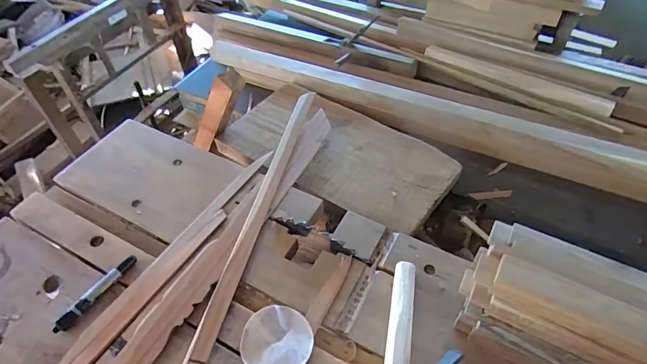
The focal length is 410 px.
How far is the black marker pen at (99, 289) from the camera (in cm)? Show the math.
Opposite edges: (54, 333), (134, 255)
Physical size across the line of sight ≈ 16.3 cm
Size in the image = √((134 - 54)² + (333 - 255)²) = 112 px
Distance from the camera = focal length · physical size / size in the image = 410 · 16.3 / 112 = 59.7 cm
